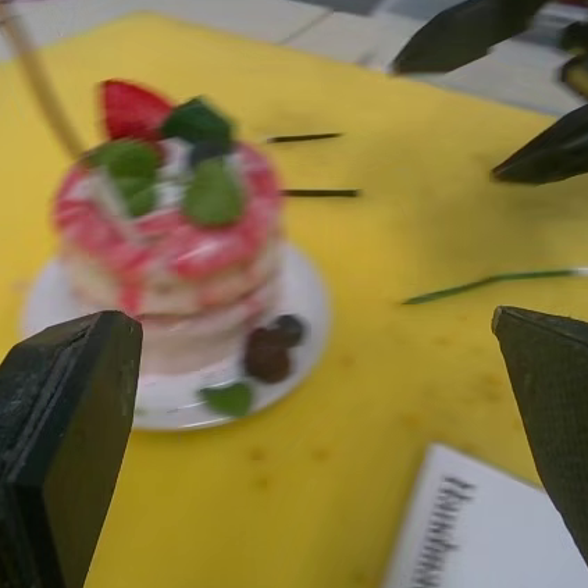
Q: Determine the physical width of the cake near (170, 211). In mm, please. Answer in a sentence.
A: The span of the cake near (170, 211) from edge to edge is 73 mm.
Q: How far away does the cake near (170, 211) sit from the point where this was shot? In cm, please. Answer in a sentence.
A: The cake near (170, 211) has a depth from the camera of 16.0 cm.
